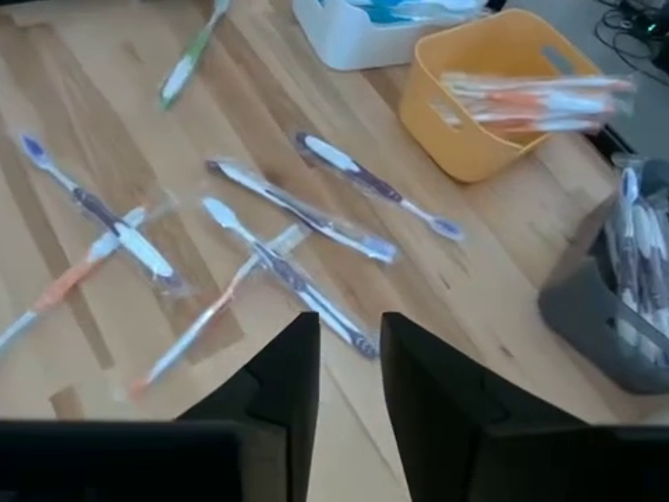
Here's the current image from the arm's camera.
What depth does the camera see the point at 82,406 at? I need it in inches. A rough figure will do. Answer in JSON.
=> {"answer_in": 11}
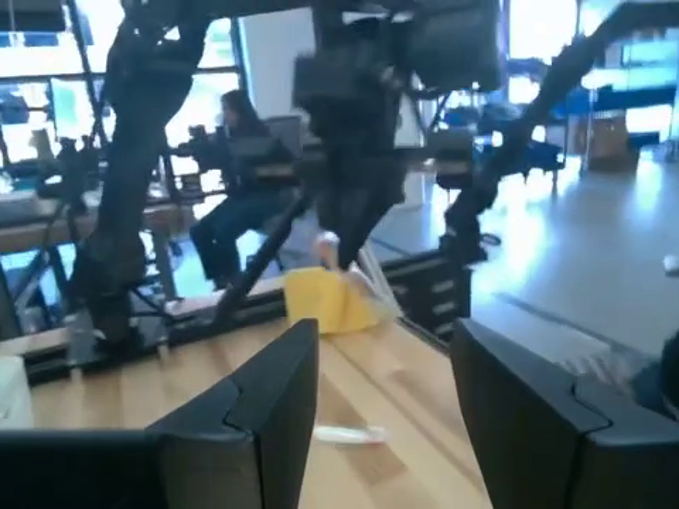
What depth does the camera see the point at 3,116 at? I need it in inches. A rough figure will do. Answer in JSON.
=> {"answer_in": 132}
